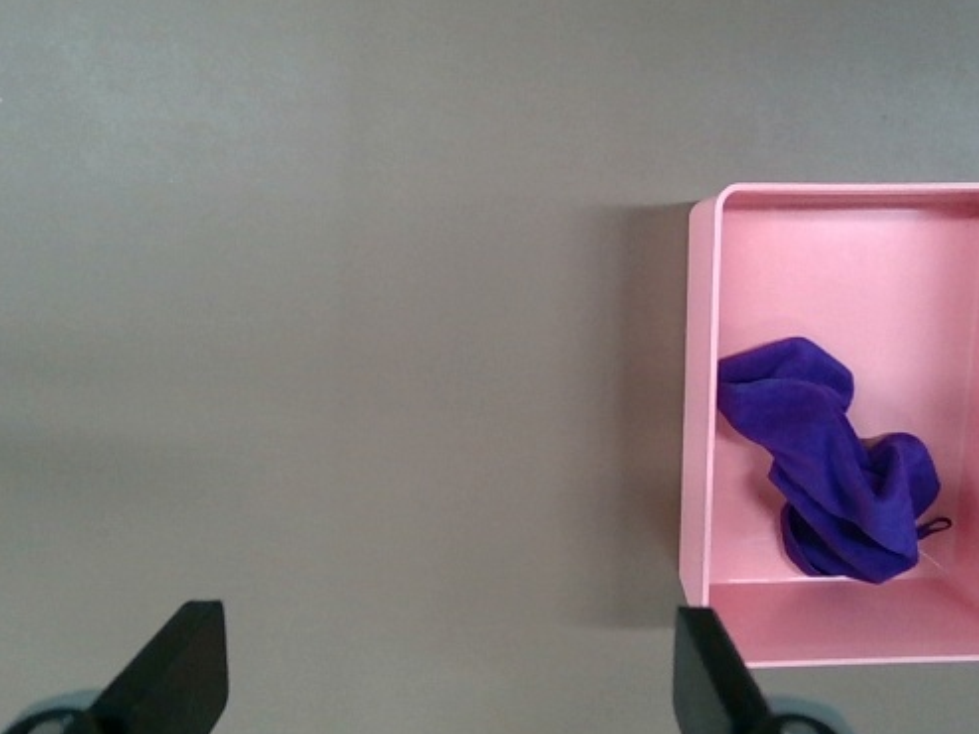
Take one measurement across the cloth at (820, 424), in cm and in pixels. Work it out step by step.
Real size ≈ 19.5 cm
Opposite edges: (781, 340), (893, 577)
Apparent size = sqrt((893 - 781)^2 + (577 - 340)^2) = 262 px
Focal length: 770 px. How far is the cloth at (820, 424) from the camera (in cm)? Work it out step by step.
Distance = focal length * real size / apparent size = 770 * 19.5 / 262 = 57.3 cm
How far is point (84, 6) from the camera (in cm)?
52.7
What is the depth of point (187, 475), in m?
0.59
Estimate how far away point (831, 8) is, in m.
0.54
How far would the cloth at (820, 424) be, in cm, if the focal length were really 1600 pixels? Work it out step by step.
Distance = focal length * real size / apparent size = 1600 * 19.5 / 262 = 119.1 cm
